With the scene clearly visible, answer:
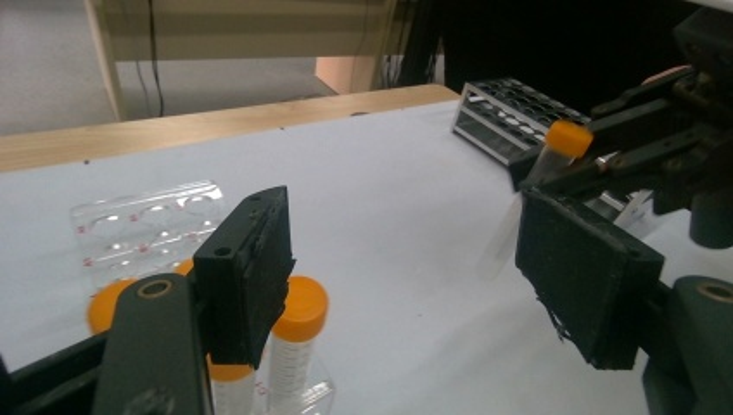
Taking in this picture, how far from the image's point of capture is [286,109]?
0.540 m

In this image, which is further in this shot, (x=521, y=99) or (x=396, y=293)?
(x=521, y=99)

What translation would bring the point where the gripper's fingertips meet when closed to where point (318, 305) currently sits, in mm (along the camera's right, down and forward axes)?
(-26, 31, 17)

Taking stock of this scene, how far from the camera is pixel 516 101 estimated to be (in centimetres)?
47.5

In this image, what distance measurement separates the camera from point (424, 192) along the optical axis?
16.06 inches

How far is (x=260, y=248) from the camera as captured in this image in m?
0.078

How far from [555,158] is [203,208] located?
20.3 cm

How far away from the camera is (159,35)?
1303 mm

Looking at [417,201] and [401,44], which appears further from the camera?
[401,44]

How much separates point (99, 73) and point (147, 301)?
2.386 meters

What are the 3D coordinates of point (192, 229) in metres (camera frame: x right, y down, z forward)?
(-0.099, 0.012, 0.213)

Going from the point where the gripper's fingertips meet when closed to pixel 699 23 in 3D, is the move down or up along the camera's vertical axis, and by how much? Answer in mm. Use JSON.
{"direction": "up", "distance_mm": 94}

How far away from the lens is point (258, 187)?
363mm

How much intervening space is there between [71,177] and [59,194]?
0.024 metres

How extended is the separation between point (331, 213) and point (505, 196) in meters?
0.210

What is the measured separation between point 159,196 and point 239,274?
186mm

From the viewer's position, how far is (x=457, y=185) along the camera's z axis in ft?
1.411

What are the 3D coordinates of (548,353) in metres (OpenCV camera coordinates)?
(0.135, 0.108, 0.276)

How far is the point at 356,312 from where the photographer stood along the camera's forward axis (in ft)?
0.898

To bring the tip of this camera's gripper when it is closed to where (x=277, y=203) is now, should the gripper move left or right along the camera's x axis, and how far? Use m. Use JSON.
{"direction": "left", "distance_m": 0.032}

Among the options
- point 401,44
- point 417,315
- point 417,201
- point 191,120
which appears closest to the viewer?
point 417,315

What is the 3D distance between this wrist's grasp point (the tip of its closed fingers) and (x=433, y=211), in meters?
0.278

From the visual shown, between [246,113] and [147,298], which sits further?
[246,113]

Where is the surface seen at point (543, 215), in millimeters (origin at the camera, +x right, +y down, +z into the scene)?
(43, 2, 91)

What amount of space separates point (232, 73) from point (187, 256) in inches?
90.92

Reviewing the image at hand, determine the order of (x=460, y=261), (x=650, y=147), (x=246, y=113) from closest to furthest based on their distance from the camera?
(x=650, y=147) → (x=460, y=261) → (x=246, y=113)

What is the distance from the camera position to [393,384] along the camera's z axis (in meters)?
0.236
